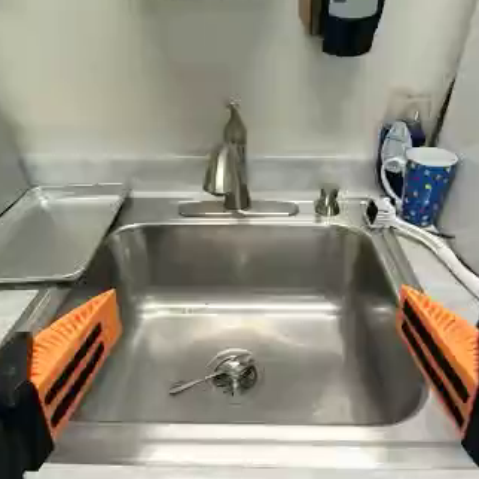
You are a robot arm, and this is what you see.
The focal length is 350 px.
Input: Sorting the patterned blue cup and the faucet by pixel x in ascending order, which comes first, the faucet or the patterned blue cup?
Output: the faucet
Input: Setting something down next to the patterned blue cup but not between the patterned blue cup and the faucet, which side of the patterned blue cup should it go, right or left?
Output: right
